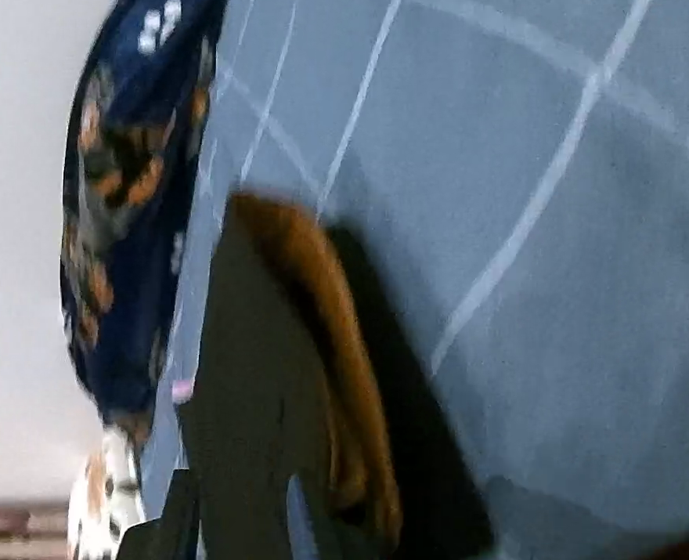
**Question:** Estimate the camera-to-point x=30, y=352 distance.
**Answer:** approx. 81.9 centimetres

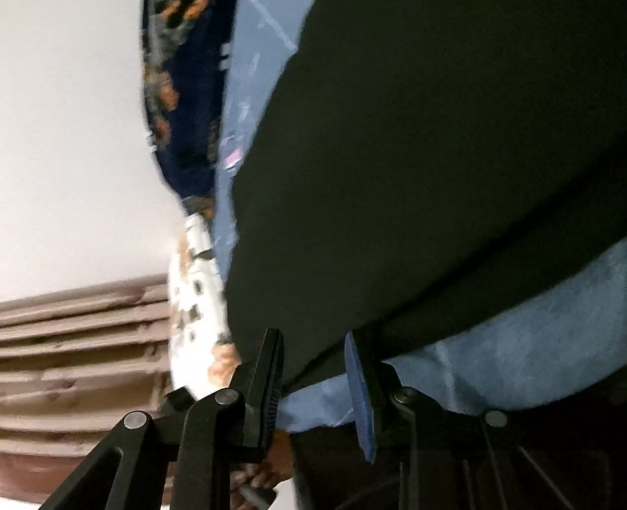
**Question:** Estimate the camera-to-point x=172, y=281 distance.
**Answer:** approx. 105.6 centimetres

